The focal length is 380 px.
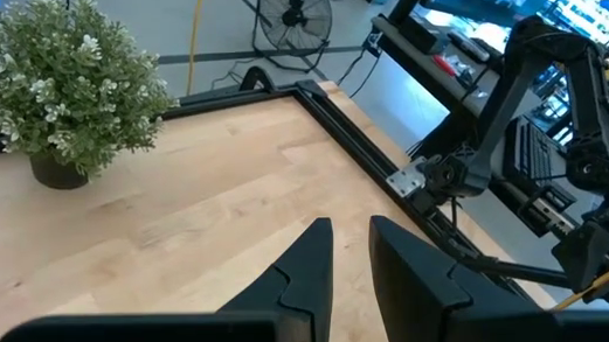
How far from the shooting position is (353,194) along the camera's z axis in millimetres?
718

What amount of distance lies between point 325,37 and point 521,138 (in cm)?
181.4

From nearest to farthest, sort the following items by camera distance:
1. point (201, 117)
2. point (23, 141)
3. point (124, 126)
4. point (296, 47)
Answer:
point (23, 141)
point (124, 126)
point (201, 117)
point (296, 47)

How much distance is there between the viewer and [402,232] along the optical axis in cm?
9.2

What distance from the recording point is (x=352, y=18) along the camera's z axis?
13.903ft

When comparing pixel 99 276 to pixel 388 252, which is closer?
pixel 388 252

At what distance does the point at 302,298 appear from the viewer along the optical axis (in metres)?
0.063

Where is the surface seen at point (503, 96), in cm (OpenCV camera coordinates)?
(34.0, -12.8, 63.4)

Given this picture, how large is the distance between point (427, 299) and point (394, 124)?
2935 millimetres

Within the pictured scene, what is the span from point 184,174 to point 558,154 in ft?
3.822

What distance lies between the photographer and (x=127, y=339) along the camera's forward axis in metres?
0.036

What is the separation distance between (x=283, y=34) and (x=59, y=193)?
2.451 meters

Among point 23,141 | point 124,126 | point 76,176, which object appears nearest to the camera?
point 23,141

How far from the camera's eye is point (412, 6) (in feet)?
3.255

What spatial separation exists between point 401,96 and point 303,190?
2.868 meters

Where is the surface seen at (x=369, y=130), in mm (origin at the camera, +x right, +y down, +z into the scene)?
(159, -99, 912)

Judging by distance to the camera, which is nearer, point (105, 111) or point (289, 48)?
point (105, 111)

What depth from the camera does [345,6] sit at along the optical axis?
14.532 ft

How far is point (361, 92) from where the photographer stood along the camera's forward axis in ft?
9.866

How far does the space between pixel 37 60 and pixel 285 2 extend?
248.4cm

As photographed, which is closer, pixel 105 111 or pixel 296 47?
pixel 105 111

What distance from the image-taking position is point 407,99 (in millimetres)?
3320

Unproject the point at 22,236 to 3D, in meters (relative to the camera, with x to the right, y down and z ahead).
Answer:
(-0.299, 0.069, 0.406)
